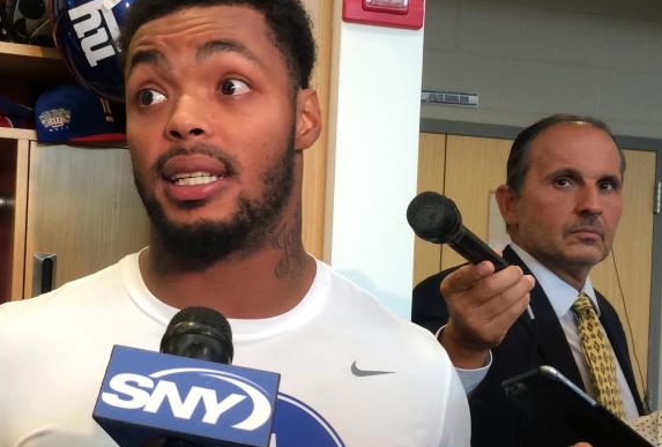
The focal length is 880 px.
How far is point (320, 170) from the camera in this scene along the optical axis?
146 cm

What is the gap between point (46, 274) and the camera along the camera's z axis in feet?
5.98

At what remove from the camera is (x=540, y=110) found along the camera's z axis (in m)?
3.79

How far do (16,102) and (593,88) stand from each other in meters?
2.58

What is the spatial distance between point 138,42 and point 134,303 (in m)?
0.35

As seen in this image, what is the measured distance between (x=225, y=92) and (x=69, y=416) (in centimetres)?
46

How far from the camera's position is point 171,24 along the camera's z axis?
1175 mm

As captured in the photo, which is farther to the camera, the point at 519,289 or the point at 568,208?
the point at 568,208

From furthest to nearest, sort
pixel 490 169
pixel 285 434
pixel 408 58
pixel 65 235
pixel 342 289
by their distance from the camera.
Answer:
pixel 490 169 → pixel 65 235 → pixel 408 58 → pixel 342 289 → pixel 285 434

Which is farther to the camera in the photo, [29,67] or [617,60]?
[617,60]

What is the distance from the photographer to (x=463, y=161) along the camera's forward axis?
12.1 ft

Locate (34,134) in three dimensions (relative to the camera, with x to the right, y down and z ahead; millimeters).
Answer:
(-632, -191, 1844)

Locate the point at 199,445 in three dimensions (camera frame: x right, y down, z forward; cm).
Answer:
(-9, 15, 59)

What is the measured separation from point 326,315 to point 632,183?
3082 mm

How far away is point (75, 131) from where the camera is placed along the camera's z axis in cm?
185

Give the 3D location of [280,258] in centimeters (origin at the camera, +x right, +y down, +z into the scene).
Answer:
(-7, 5, 119)

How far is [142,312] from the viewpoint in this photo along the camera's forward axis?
1.13 metres

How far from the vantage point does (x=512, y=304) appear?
1.24 meters

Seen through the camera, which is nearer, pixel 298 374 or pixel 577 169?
pixel 298 374

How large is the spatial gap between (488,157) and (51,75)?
214 centimetres

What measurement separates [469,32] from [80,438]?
2991mm

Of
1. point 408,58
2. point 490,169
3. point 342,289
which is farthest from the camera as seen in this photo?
point 490,169

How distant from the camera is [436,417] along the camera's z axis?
1.15 meters
